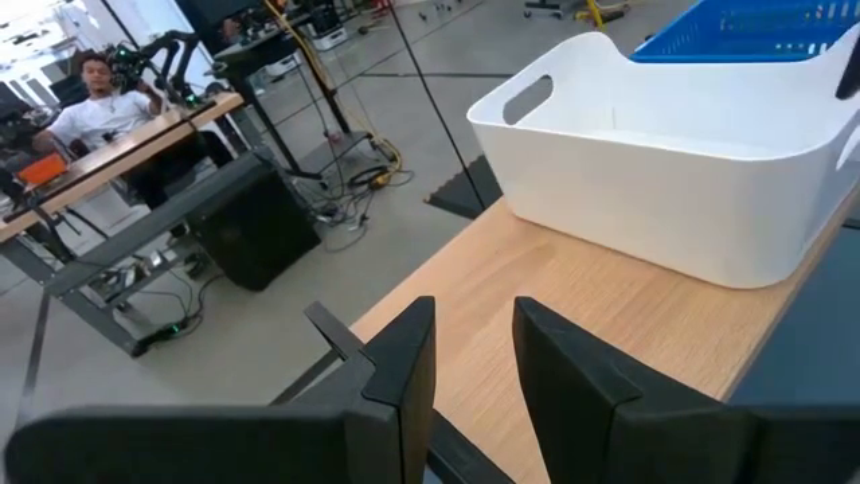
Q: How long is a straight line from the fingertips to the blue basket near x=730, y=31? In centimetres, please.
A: 39.7
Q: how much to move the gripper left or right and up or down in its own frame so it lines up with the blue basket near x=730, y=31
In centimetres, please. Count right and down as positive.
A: (23.6, -10.1)
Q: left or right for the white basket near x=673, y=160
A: right
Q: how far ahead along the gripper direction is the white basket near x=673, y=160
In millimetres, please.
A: 94
